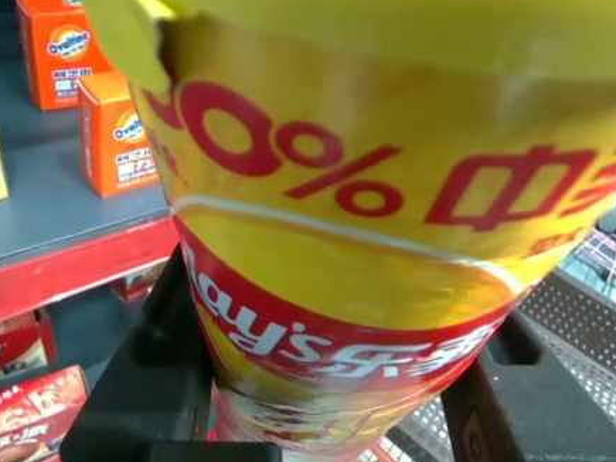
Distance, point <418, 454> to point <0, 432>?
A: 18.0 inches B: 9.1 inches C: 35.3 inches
A
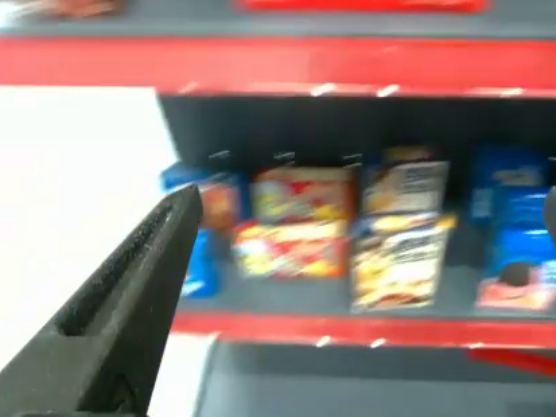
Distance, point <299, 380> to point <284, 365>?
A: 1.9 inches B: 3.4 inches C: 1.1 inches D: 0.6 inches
A
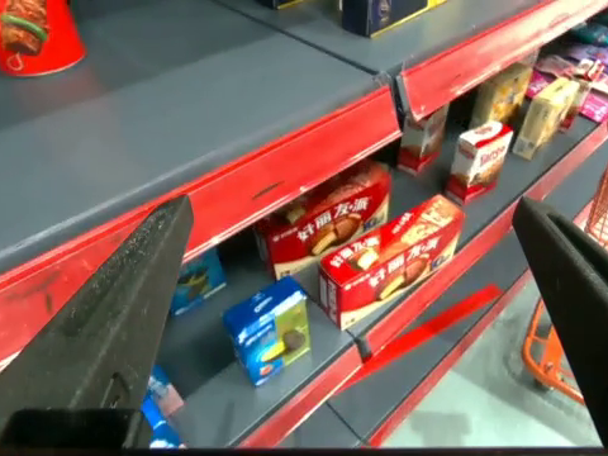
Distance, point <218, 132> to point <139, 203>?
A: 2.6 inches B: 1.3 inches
A
